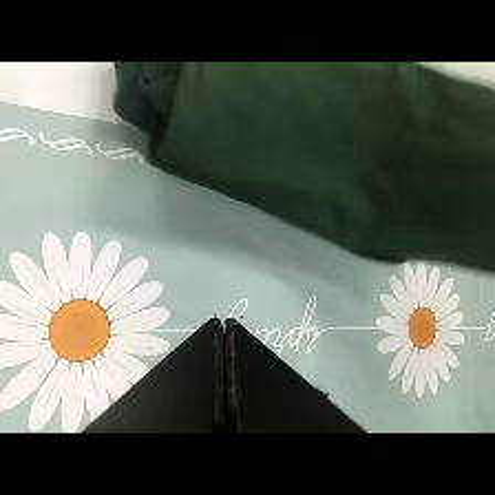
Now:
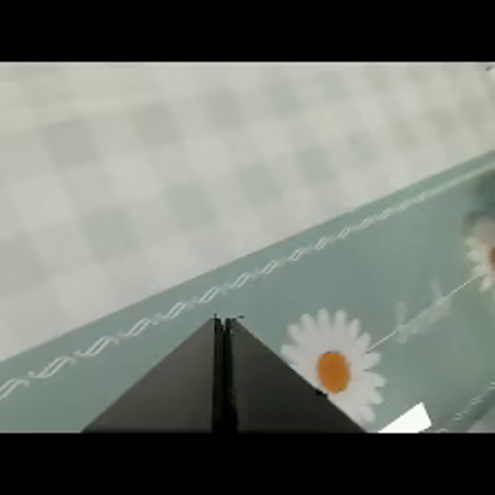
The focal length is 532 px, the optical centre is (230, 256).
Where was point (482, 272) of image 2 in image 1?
out of view
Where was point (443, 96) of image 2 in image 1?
out of view
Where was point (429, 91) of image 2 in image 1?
out of view
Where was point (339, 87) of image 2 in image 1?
out of view
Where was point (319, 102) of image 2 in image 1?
out of view
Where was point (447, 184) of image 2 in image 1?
out of view
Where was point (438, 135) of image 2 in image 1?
out of view
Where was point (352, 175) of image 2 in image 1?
out of view
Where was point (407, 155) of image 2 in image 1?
out of view
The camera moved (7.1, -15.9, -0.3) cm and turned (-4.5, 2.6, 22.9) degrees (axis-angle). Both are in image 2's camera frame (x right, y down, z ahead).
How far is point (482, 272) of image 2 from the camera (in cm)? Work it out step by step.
Match in image 1: out of view, so can't triangulate
Depth: about 65.9 cm
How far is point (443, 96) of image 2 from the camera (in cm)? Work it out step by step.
Match in image 1: out of view, so can't triangulate
Depth: about 69.3 cm
